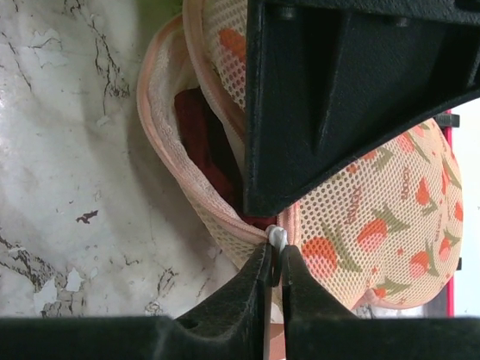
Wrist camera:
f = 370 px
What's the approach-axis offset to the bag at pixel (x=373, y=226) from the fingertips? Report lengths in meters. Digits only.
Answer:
0.043
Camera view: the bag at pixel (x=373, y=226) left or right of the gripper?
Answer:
right
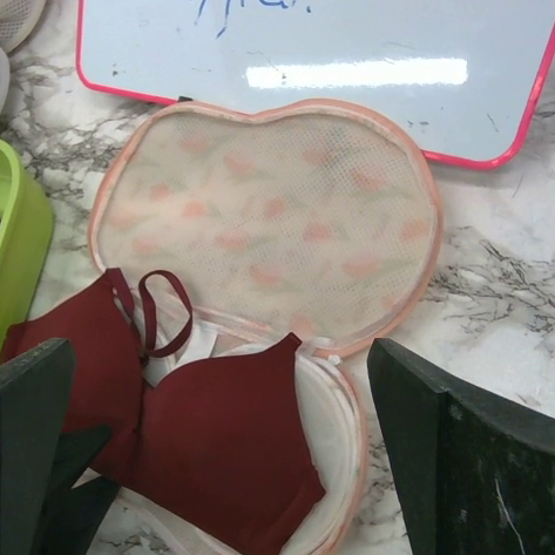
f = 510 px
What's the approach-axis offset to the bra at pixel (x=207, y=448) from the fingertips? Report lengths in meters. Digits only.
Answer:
0.060
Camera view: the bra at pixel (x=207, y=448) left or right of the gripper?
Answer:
left
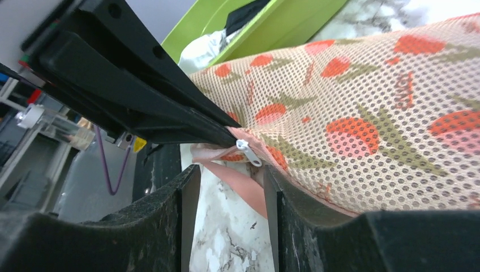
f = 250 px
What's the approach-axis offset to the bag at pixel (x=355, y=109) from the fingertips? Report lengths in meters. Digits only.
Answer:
0.015
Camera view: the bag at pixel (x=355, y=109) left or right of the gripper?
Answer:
right
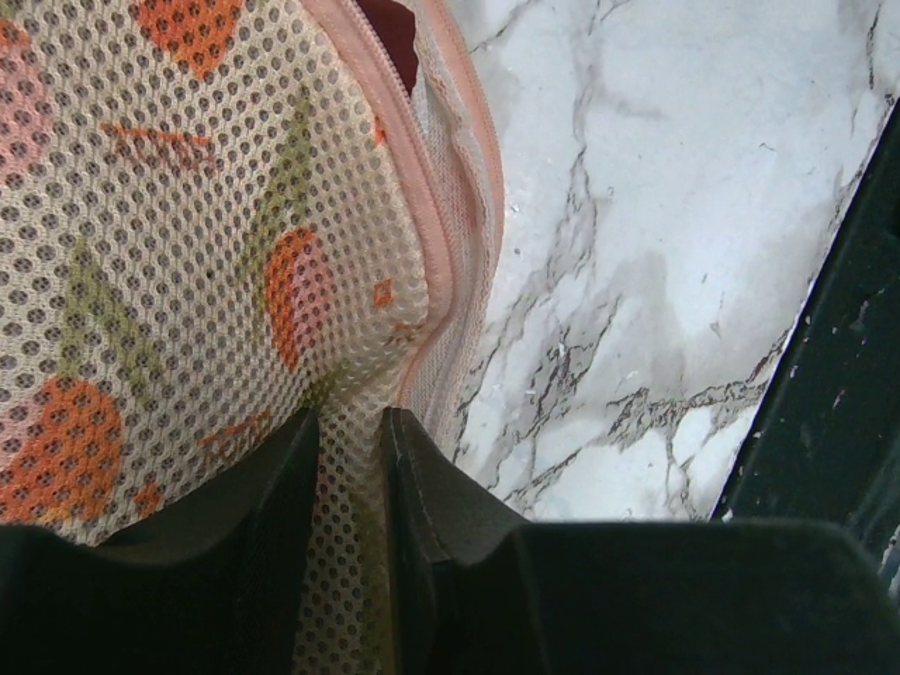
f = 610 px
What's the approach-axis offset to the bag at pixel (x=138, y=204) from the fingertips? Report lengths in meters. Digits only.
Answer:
0.009
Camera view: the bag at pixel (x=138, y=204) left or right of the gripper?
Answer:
left
